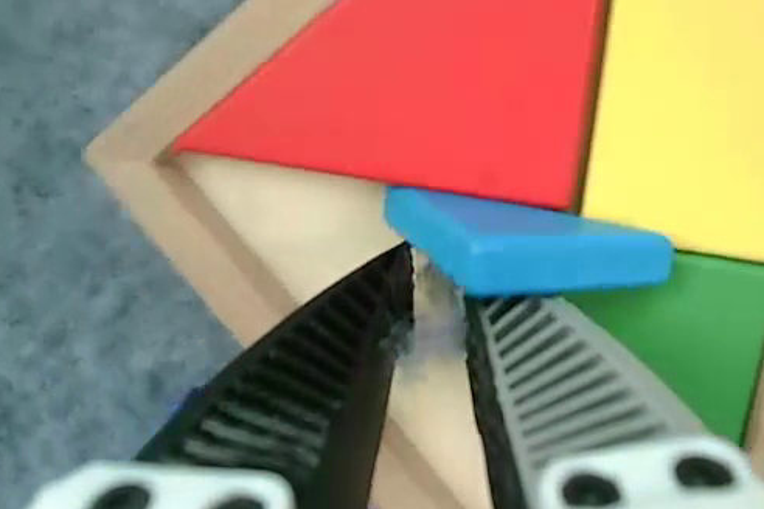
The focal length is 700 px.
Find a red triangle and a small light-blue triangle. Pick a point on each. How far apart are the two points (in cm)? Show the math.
Red triangle: pixel (444, 76), depth: about 11.5 cm
Small light-blue triangle: pixel (496, 247), depth: about 10.0 cm
Offset in the image plane: about 2.7 cm
Depth offset = 11.5 - 10.0 = 1.5 cm
Straight-line distance = sqrt(offset in the image plane^2 + depth offset^2) = sqrt(2.7^2 + 1.5^2) = 3.1 cm
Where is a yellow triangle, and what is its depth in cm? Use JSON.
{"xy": [752, 141], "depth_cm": 11.0}
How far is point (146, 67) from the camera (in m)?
0.13
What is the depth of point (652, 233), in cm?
11.1
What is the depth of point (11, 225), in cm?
14.2
